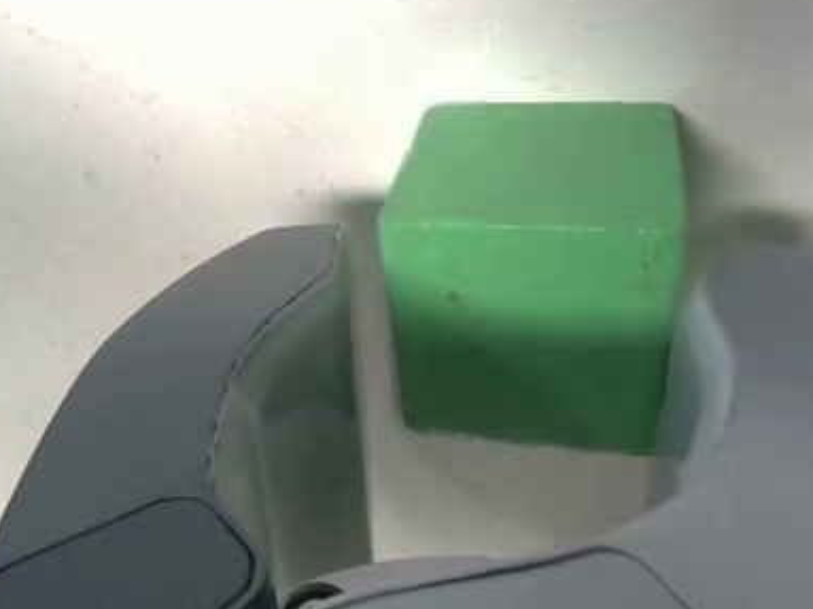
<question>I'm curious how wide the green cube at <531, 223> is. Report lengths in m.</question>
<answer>0.037</answer>
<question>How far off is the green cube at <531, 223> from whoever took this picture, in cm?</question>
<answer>10.3</answer>
